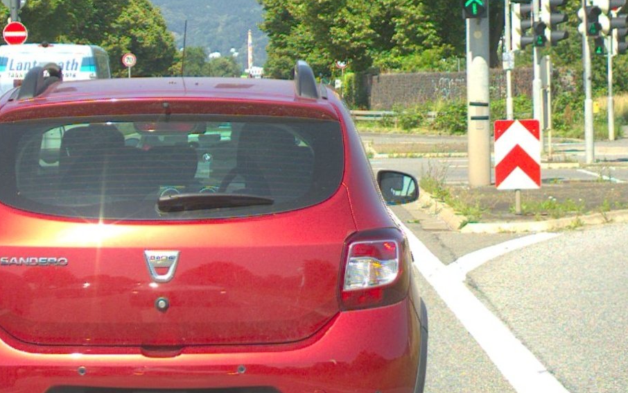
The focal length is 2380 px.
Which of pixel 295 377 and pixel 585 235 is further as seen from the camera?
pixel 585 235

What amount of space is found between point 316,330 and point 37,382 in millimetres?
873

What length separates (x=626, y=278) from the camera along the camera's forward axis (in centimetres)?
1890

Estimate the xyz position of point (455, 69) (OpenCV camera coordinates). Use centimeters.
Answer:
(471, -419, 7921)

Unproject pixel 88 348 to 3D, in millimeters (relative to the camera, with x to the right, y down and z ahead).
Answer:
(-693, 465, 7300)

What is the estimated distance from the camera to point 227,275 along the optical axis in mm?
7304

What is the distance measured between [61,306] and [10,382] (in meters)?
0.28

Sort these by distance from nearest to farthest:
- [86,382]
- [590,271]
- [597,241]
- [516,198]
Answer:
[86,382] → [590,271] → [597,241] → [516,198]

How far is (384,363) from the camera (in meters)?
7.32

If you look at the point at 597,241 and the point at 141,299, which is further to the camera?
the point at 597,241

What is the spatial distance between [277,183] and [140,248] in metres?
0.47

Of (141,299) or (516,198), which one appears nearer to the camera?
(141,299)

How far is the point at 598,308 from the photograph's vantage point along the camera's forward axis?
16.5 m

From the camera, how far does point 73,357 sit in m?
7.31

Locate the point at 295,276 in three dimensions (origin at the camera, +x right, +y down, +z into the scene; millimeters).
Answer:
(-57, 244, 7343)

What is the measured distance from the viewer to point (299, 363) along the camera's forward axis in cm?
735

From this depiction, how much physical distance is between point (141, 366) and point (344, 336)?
635mm

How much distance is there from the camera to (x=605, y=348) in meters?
14.0

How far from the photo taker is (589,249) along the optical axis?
876 inches

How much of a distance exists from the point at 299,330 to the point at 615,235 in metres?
17.0

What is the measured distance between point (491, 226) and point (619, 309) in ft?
27.5

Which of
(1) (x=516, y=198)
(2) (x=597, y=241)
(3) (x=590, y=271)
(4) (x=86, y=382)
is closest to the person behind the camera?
(4) (x=86, y=382)

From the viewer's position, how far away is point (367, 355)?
7.37m
